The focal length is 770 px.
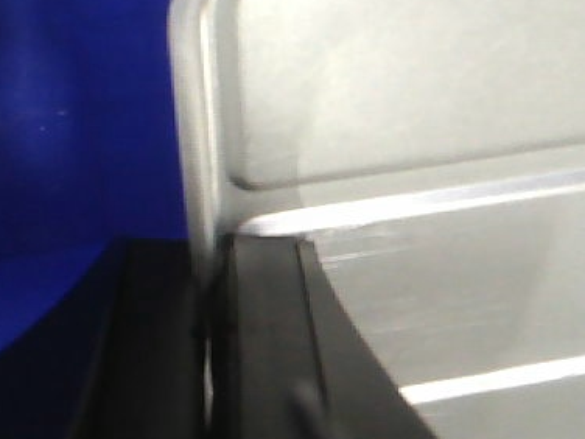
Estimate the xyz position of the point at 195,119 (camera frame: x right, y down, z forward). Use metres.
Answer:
(-0.015, -0.015, 0.117)

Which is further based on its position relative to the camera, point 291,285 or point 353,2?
point 353,2

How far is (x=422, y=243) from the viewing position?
0.490 feet

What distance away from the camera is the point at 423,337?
0.160 metres

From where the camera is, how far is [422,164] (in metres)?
0.145

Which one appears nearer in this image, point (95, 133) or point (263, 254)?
point (263, 254)

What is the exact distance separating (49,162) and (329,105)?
20.8 cm

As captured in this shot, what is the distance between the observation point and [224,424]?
77 mm

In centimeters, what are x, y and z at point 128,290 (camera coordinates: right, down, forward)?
(-2.1, 0.9, 10.1)

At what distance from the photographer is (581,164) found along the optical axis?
0.506 feet

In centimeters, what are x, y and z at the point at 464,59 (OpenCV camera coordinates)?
(3.0, -2.8, 13.9)

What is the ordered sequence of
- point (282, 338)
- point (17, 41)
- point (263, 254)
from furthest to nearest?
point (17, 41) > point (263, 254) > point (282, 338)

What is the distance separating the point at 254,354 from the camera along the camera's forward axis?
0.086 metres

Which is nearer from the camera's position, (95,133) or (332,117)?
(332,117)

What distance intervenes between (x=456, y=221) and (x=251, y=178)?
0.042 meters

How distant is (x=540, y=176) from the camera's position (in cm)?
15.2

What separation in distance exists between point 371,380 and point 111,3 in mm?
256

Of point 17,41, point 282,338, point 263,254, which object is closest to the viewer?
point 282,338

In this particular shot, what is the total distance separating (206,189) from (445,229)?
0.174ft

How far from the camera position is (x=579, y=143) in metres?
0.153

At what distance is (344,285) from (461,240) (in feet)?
0.080

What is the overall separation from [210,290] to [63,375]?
0.117 ft

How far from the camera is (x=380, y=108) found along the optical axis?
13.7cm
